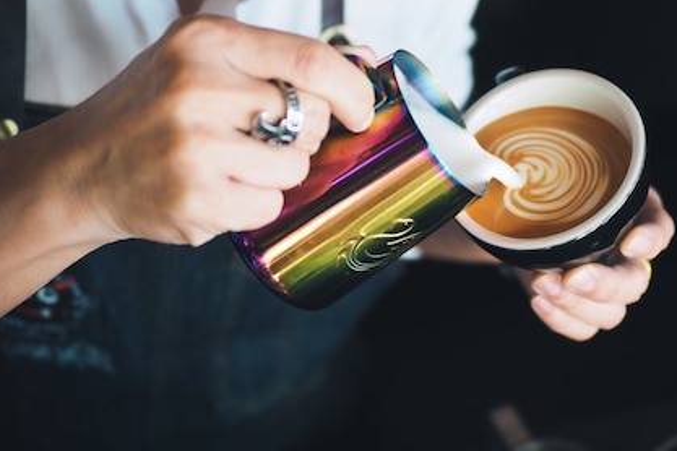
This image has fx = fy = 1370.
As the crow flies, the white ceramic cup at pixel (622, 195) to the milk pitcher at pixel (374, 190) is 0.119 m.
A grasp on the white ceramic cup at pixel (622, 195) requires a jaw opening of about 0.096 m.
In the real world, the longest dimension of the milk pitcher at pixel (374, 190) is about 0.118 m.
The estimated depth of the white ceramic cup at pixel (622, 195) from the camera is 0.642 m.
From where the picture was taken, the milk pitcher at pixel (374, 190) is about 0.613 m away.
